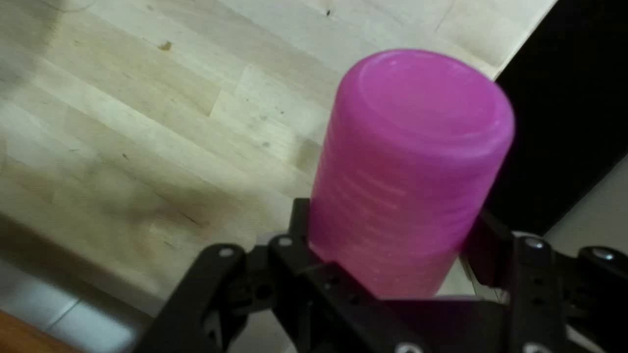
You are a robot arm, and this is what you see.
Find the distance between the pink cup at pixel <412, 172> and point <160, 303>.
30.5 centimetres
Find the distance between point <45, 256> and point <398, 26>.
35.8 centimetres
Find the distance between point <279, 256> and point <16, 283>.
38.1 centimetres
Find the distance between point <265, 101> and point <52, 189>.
20.1 centimetres
